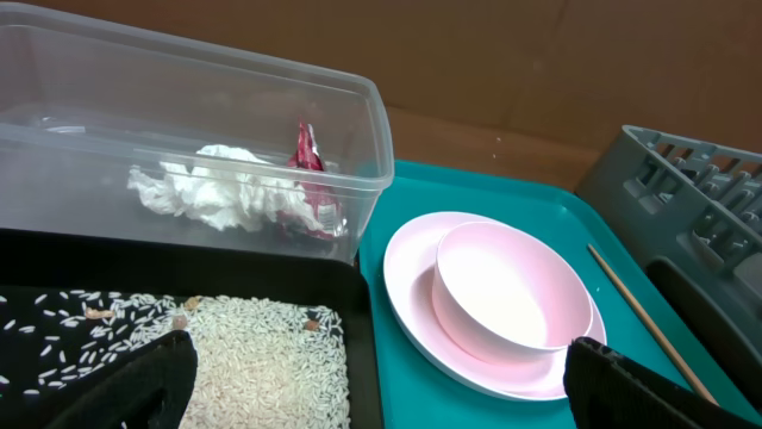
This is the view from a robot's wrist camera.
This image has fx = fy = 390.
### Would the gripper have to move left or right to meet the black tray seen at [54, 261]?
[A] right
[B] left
[B]

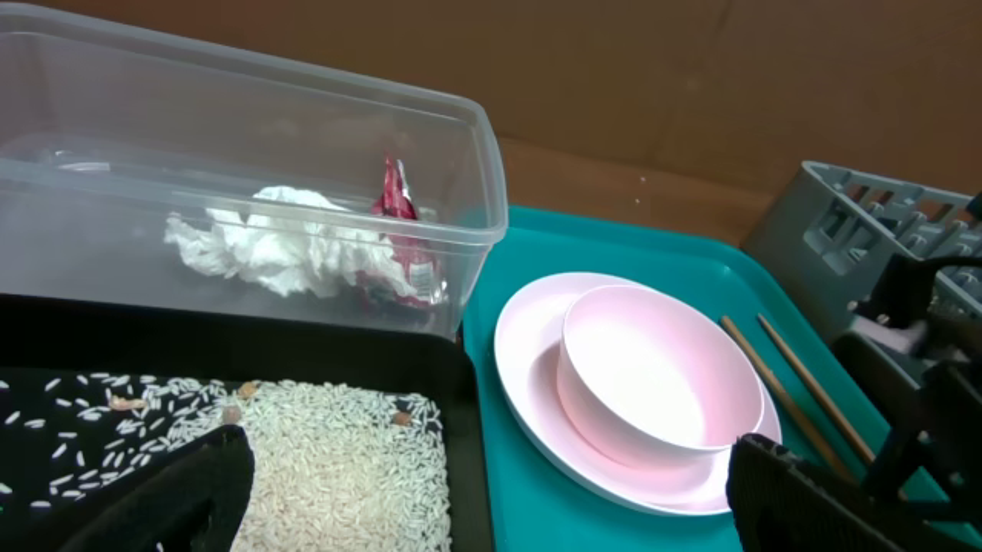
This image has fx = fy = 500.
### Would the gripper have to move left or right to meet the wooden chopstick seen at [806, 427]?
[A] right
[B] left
[A]

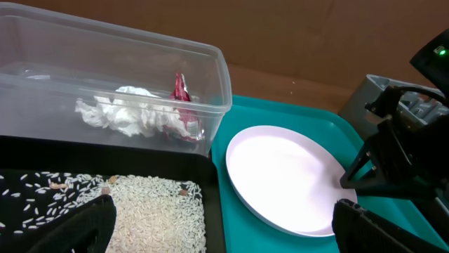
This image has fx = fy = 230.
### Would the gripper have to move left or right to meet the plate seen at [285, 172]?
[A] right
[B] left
[A]

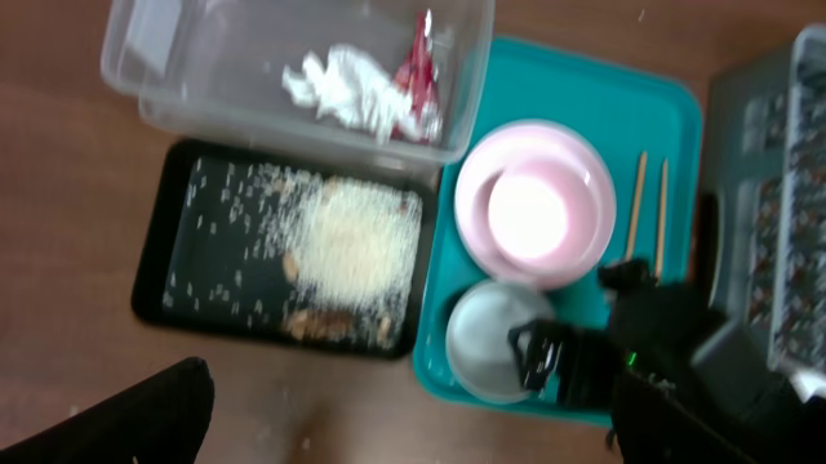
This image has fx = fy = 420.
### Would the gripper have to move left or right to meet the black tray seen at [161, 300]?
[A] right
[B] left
[B]

